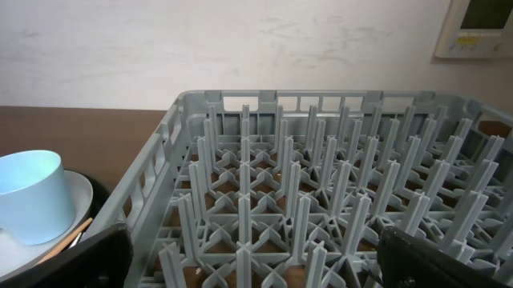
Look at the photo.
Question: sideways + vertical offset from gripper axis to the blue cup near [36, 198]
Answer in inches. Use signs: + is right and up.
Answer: (-8.3, -3.2)

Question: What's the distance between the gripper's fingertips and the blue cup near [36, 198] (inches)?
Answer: 10.3

